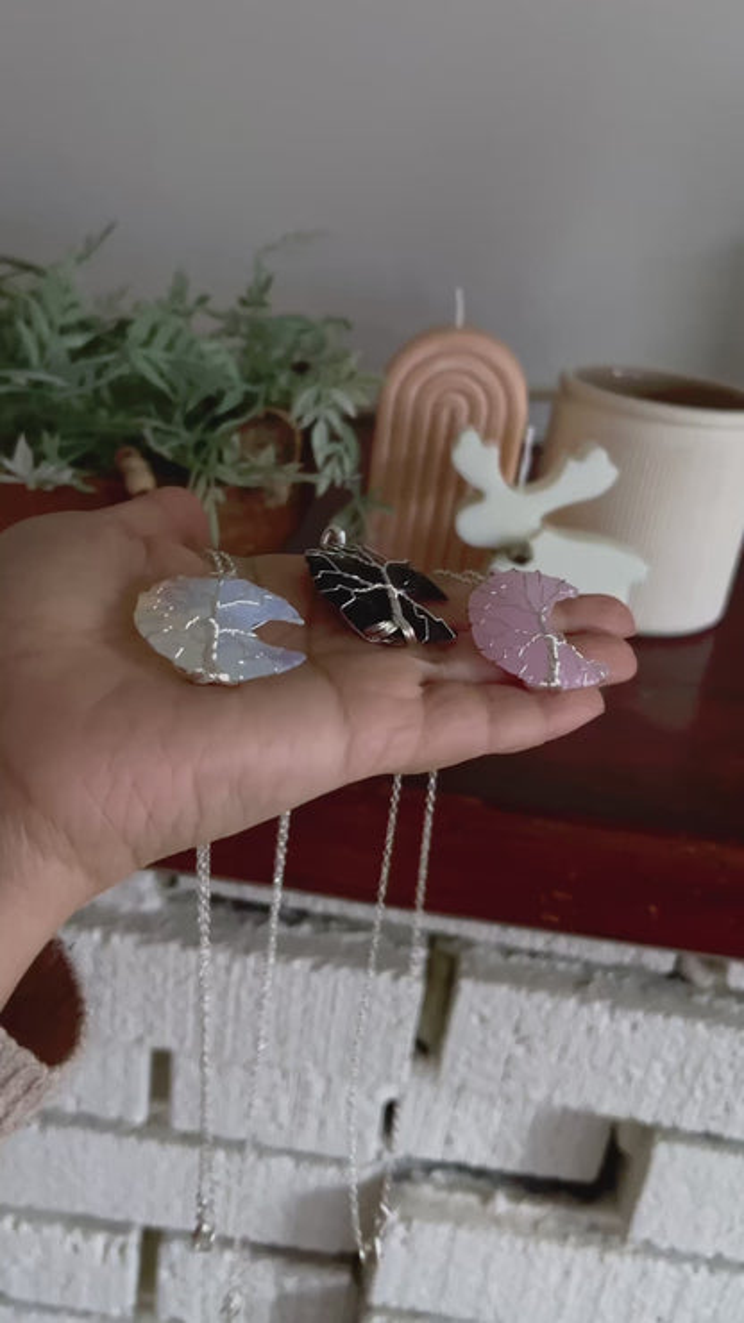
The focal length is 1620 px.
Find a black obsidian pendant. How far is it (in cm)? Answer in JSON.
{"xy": [376, 592], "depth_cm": 36.9}
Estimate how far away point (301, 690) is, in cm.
34.9
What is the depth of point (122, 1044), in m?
0.448
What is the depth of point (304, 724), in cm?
34.5
